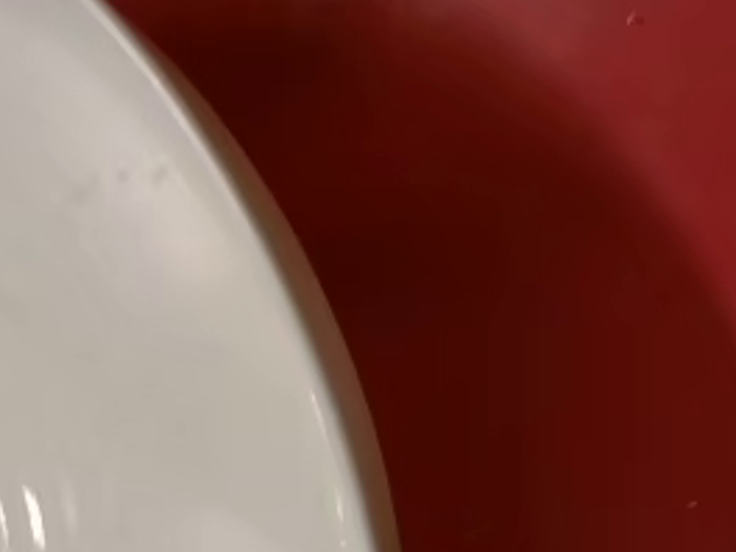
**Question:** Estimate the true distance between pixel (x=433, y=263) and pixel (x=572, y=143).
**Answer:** 1.0 inches

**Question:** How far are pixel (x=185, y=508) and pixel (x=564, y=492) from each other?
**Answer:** 2.0 inches

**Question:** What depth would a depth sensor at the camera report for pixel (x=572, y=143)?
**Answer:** 4.6 inches

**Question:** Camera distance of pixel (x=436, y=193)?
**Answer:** 4.9 inches

